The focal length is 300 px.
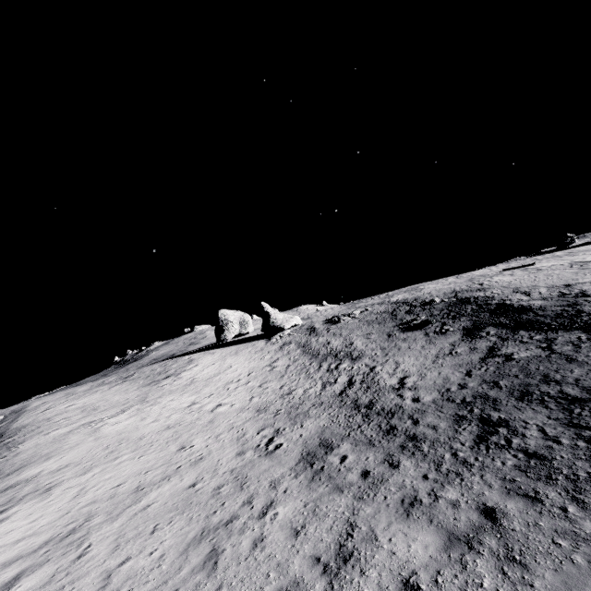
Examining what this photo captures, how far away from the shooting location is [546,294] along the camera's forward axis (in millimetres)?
28156

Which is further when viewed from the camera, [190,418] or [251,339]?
[251,339]

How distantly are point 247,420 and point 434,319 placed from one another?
22522 mm

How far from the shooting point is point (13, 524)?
11.7 m

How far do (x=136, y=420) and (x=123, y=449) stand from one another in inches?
228

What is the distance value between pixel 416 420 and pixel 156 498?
11740mm

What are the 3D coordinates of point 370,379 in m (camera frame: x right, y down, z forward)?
(5.88, 6.53, 23.08)

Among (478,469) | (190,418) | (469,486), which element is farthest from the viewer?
(190,418)

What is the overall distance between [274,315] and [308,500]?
4057 cm

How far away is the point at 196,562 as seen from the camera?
7672mm

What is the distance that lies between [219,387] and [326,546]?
25.0 meters

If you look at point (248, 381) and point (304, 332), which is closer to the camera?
point (248, 381)

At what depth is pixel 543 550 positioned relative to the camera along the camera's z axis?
5418 millimetres

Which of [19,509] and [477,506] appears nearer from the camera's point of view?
[477,506]

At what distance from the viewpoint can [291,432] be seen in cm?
1673

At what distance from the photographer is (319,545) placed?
23.7 ft

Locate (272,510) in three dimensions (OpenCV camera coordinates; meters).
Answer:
(-0.72, 6.82, 9.39)

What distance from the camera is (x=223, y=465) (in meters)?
14.2

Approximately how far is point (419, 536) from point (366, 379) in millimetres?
16993

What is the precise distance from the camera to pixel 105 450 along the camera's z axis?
18.9 meters

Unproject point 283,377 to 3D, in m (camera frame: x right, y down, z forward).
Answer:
(-1.17, 8.28, 29.95)

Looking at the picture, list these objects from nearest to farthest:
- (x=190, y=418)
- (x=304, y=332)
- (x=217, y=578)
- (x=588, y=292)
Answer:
1. (x=217, y=578)
2. (x=190, y=418)
3. (x=588, y=292)
4. (x=304, y=332)

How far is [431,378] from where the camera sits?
757 inches
